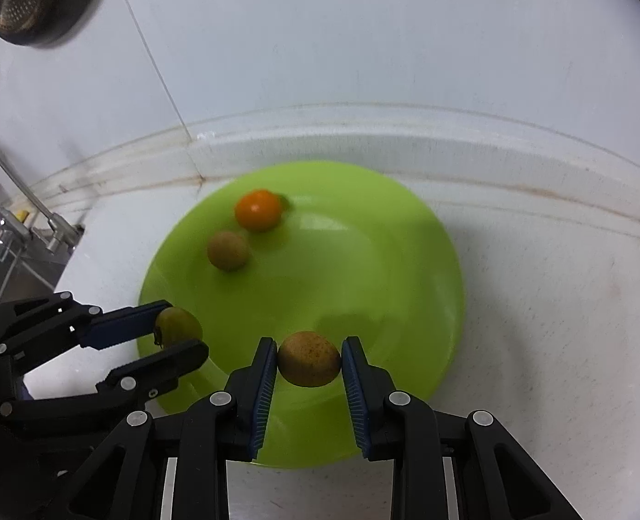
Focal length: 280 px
When point (477, 307) and the brownish speckled fruit at (309, 359) are compared by distance to the camera, the closer is the brownish speckled fruit at (309, 359).
Seen from the camera, point (529, 361) lies at a depth of 13 centimetres.
When point (256, 422) and point (273, 154) are compared by distance to the camera, the closer is point (256, 422).
Point (99, 300) lies at roughly 21 centimetres from the camera.
Of point (357, 398) and point (505, 308), the one sitting further away is point (505, 308).
The brownish speckled fruit at (309, 359) and point (256, 422) are 4 centimetres apart.
